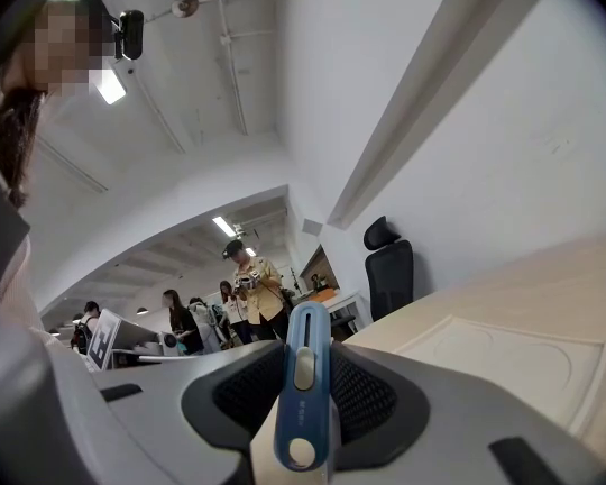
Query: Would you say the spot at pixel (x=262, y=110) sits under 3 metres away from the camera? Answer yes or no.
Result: Yes.
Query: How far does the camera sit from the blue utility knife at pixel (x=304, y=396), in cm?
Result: 7.9 centimetres.
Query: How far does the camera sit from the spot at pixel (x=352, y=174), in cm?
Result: 103.9 centimetres.
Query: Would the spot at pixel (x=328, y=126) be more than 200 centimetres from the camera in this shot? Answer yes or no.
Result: No.
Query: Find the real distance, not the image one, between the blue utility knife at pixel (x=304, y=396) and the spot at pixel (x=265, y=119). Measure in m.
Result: 2.868 metres.
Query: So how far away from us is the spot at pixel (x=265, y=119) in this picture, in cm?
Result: 217.3 centimetres.
